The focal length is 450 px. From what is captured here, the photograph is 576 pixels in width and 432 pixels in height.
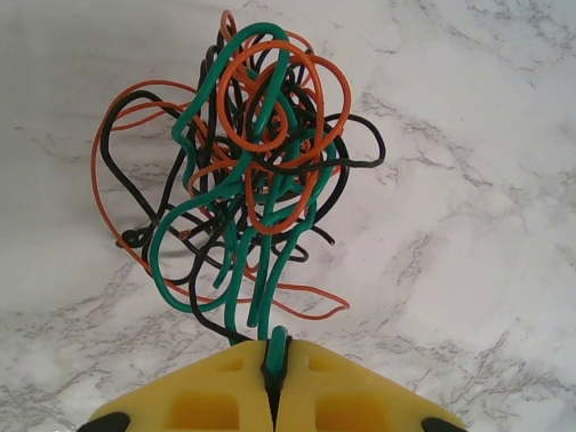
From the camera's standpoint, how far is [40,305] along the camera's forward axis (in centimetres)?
19.5

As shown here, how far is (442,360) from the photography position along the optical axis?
30.0cm

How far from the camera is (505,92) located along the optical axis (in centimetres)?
34.4

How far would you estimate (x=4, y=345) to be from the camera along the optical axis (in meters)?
0.188

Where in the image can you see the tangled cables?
[250,174]

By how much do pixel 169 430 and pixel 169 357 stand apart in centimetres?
17.0

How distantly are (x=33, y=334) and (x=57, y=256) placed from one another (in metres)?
0.036

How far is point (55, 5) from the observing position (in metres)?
0.206

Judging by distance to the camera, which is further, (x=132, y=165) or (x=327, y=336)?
(x=327, y=336)

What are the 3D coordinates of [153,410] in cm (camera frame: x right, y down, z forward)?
(-2.0, 2.9, 6.4)

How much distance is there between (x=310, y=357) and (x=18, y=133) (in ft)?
0.593

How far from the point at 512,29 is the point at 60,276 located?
1.181 ft

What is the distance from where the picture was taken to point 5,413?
186mm

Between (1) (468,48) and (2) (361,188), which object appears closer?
(2) (361,188)

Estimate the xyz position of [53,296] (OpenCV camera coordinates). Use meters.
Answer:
(-0.107, 0.037, 0.198)

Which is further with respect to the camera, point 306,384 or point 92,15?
point 92,15

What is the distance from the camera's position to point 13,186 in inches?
7.61

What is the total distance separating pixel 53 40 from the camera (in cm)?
20.5
